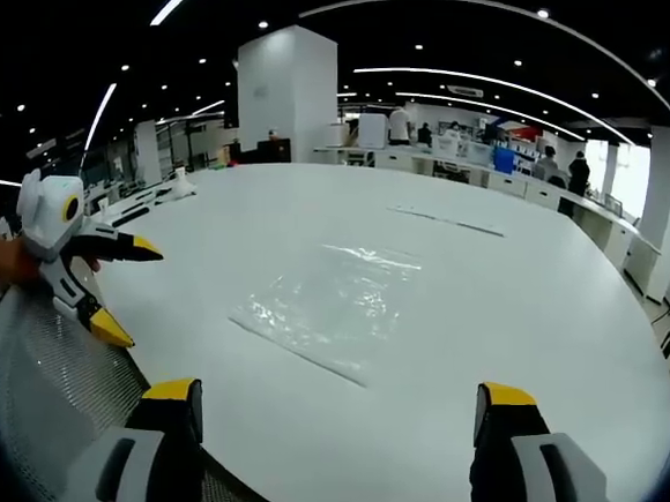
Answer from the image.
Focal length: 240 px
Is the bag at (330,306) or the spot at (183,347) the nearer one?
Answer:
The spot at (183,347) sits closer.
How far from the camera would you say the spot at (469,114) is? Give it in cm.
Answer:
Close to 474.3 cm.
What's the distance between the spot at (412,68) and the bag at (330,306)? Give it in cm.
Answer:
approx 495.6 cm
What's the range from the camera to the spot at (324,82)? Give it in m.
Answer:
It's 2.499 m away.
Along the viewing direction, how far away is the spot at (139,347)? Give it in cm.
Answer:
19.6 cm from the camera.
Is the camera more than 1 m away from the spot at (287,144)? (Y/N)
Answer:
Y
